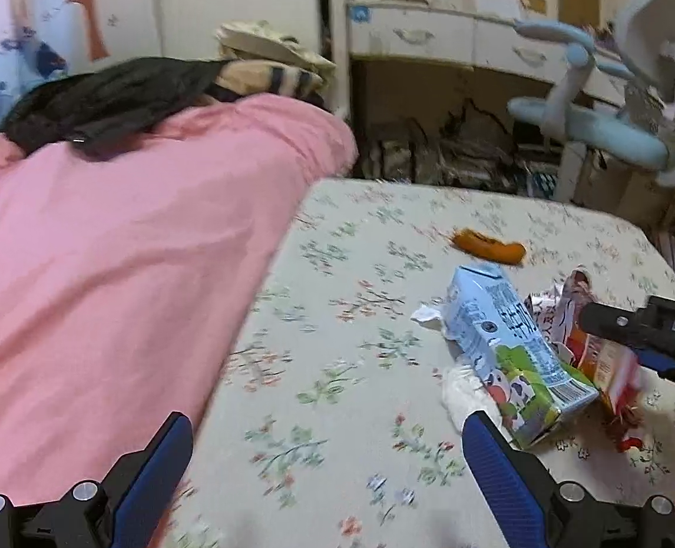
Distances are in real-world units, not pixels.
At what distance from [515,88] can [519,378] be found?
173.7 cm

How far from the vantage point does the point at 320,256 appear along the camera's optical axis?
13.31 inches

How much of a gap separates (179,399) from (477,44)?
1283 mm

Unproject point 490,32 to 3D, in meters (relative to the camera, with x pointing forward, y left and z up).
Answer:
(0.940, -0.508, 0.823)

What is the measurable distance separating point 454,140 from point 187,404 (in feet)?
5.189

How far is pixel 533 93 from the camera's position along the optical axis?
1387mm

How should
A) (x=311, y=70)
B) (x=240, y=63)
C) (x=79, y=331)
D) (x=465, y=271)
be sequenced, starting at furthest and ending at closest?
1. (x=311, y=70)
2. (x=240, y=63)
3. (x=465, y=271)
4. (x=79, y=331)

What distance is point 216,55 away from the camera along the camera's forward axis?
3.388ft

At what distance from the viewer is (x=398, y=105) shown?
5.182 ft

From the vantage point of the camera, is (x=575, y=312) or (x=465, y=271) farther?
(x=465, y=271)

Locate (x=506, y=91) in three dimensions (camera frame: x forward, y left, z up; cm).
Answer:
(144.7, -80.2, 89.3)

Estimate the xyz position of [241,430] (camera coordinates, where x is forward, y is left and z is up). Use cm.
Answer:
(19.1, 5.6, -9.0)

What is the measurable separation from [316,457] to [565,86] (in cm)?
76.2

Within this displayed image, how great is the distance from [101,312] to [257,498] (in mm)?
153

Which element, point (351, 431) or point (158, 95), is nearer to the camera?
point (351, 431)

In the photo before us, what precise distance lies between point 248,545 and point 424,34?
129.6 cm

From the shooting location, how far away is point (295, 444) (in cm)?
18.6

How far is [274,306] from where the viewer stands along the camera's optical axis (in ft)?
0.916

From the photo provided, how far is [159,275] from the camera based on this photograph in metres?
0.246

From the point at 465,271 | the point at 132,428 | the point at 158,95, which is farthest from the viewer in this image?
the point at 158,95

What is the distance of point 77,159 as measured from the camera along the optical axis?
1.451 feet

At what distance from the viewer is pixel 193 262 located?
0.904ft
